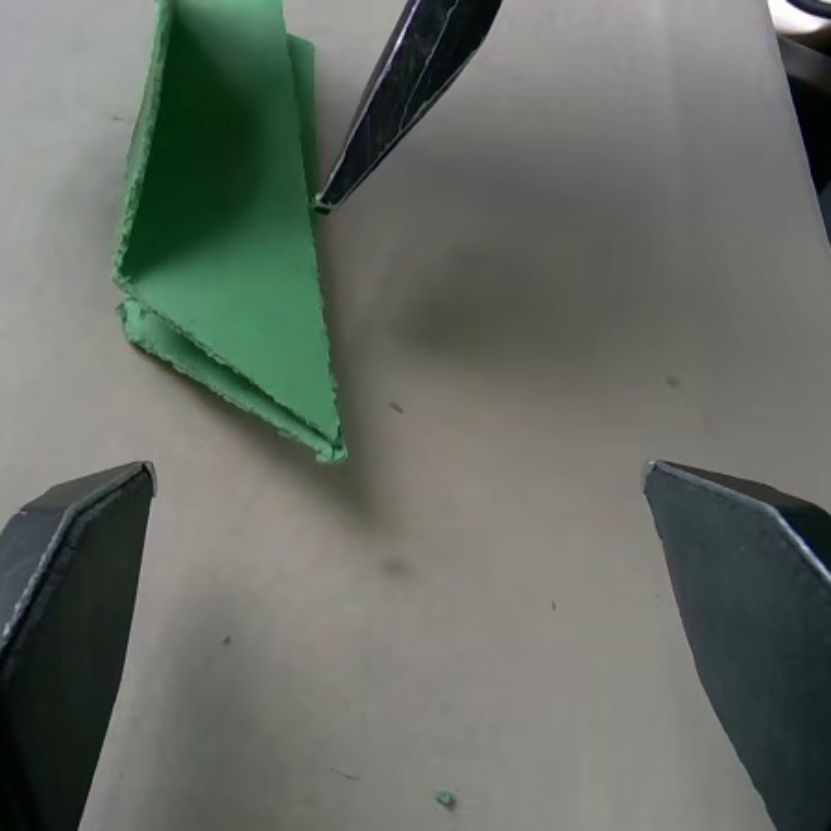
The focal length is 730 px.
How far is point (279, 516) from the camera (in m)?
0.128
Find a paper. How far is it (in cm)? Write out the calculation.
Location: (226, 240)
Opposite edges: (116, 242), (315, 226)
Apparent size = sqrt((315 - 116)**2 + (242 - 226)**2) = 200 px
True size ~ 3.9 cm
Depth = focal length * true size / apparent size = 730 * 3.9 / 200 = 14.2 cm
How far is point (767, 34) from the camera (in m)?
0.286
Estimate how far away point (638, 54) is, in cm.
25.0
